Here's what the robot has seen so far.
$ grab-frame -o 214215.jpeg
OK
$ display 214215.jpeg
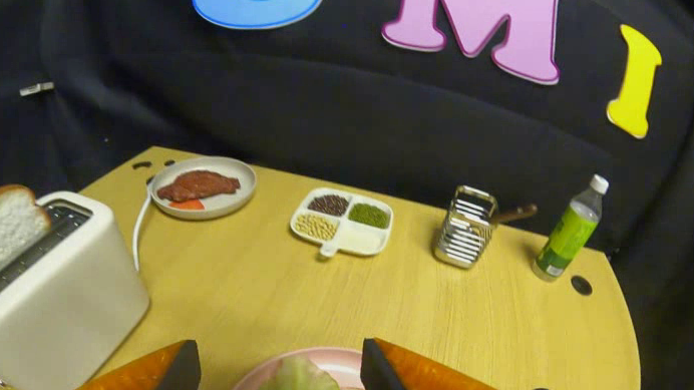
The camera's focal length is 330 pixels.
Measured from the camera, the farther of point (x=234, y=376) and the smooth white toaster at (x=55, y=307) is point (x=234, y=376).
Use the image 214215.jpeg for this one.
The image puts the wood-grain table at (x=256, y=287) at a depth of 41.3 centimetres.
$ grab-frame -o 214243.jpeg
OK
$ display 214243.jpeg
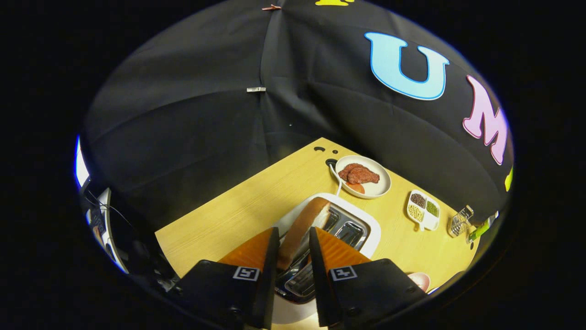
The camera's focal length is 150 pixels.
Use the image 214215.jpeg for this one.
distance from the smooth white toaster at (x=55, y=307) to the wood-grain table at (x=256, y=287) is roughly 26.9 centimetres
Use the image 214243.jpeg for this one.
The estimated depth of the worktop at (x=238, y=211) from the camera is 36.3 centimetres.
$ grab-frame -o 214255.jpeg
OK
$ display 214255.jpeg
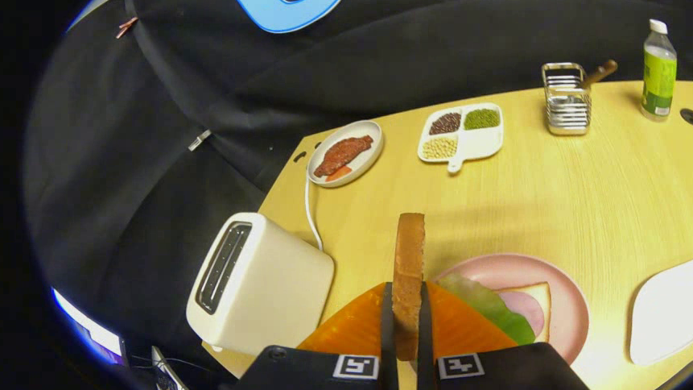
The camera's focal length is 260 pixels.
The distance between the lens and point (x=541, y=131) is 35.6 centimetres.
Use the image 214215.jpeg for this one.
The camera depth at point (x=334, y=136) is 69.5 centimetres.
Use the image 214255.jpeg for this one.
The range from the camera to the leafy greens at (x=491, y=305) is 17.8 centimetres.
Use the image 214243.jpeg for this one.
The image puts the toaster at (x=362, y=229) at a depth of 16.8 centimetres.
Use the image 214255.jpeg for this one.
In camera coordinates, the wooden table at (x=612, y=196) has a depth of 21.3 centimetres.
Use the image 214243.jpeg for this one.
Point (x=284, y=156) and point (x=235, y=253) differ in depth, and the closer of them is point (x=235, y=253).
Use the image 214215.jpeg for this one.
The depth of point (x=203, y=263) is 43.7 centimetres.
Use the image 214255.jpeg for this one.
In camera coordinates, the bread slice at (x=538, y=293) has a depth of 20.3 centimetres.
